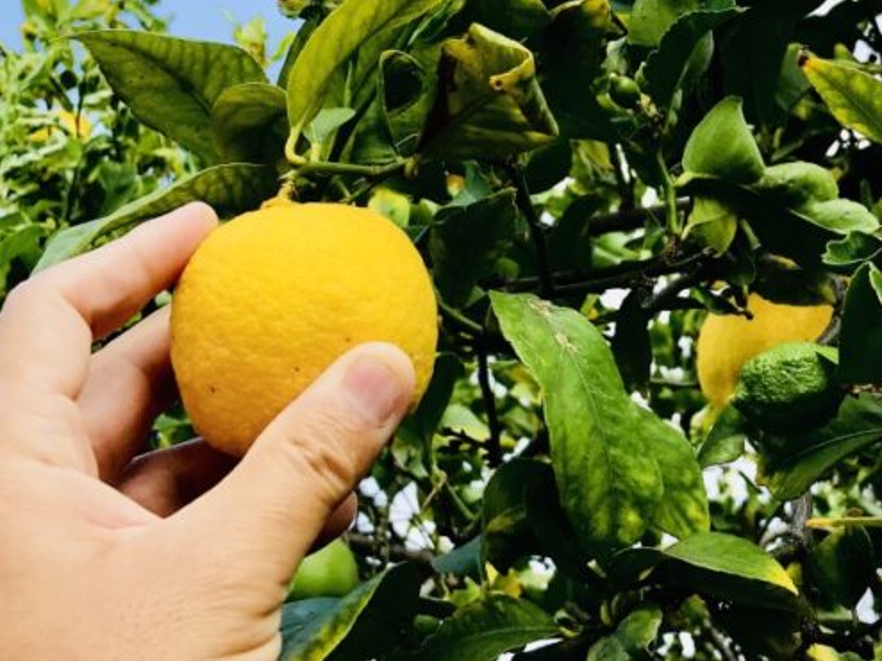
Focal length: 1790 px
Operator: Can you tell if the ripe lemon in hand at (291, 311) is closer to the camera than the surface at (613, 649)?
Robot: Yep.
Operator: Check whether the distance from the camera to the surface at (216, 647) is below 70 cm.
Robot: Yep.
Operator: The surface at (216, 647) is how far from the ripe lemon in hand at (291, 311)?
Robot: Roughly 9.4 cm.
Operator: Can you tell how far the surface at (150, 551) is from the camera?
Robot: Roughly 49.0 cm.
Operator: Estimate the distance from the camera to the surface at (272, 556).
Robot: Roughly 48.9 cm.
